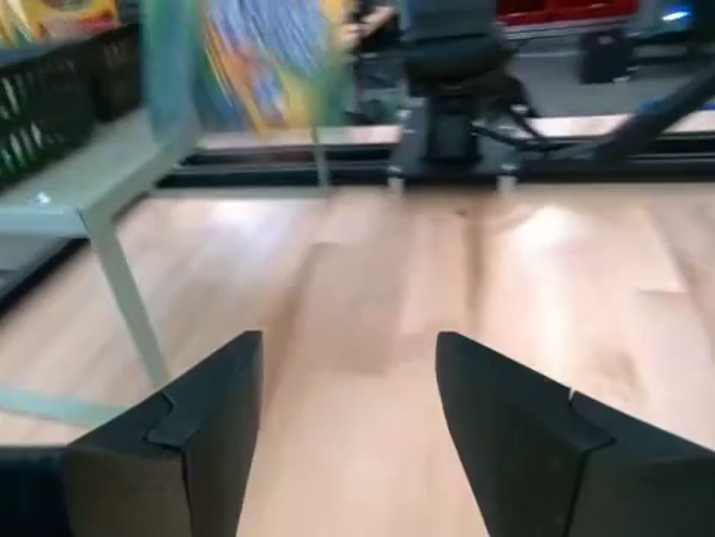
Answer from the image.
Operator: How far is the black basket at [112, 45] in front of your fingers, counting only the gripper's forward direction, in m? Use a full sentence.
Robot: Along the tool axis, the black basket at [112, 45] sits beyond the tool tip by 0.217 metres.
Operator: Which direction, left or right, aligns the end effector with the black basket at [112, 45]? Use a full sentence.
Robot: Aligning the TCP with the black basket at [112, 45] requires a shift to the left.
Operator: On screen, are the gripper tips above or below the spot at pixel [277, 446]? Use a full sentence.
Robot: In the photo, the gripper tips are above the spot at pixel [277, 446].
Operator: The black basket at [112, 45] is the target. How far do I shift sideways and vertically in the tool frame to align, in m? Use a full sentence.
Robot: To line the gripper up with the black basket at [112, 45] in its own frame, it should move 0.128 metres left and 0.085 metres up.
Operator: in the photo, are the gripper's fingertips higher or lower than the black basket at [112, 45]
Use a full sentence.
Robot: In the photo, the gripper's fingertips appear lower than the black basket at [112, 45].
